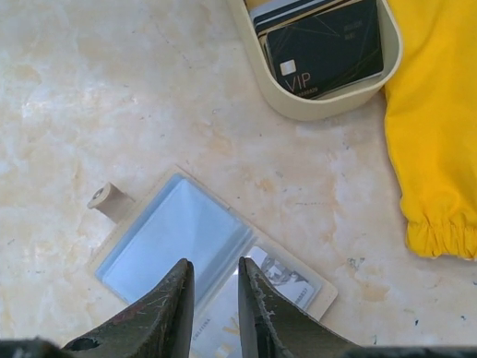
Q1. What's the grasp width for the black VIP card at pixel (325, 55)?
A1. 53 millimetres

Q2. Longest visible extent of the black VIP card at pixel (325, 55)?
A2. 86 millimetres

